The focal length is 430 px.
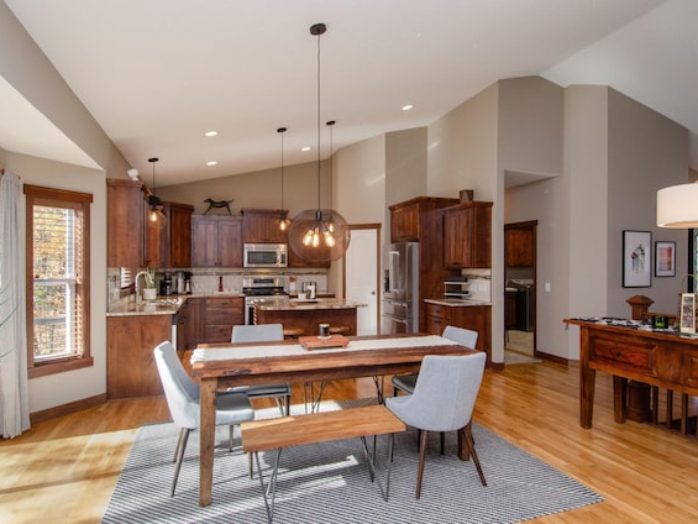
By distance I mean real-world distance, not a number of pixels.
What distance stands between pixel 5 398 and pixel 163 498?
1.79 metres

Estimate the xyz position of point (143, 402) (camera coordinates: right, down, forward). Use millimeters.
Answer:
(-2011, 1375, 4218)

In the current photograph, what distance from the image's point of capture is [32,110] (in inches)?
101

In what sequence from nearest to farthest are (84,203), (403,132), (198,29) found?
(198,29) < (84,203) < (403,132)

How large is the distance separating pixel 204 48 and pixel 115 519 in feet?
9.67

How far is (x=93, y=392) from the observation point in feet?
13.4

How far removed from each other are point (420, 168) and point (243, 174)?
327 cm

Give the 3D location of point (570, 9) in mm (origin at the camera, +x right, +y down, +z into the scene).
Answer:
(1962, -2242, 3788)

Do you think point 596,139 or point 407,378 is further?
point 596,139

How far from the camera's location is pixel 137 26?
256cm

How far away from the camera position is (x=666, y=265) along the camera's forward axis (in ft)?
19.5

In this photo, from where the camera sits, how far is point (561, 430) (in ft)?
11.5

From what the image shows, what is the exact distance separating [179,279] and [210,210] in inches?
53.4

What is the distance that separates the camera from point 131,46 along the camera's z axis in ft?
9.05

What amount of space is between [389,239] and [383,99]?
8.16 ft

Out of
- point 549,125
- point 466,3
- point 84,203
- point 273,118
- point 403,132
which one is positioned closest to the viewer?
point 466,3

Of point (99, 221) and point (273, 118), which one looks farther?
point (273, 118)

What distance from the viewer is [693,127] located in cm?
598

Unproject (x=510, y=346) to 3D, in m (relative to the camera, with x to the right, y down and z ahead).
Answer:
(2.79, 1.46, 7.37)

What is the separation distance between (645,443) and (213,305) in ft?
19.9

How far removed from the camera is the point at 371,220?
731cm

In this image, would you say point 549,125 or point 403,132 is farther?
point 403,132

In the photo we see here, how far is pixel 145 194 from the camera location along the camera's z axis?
484cm
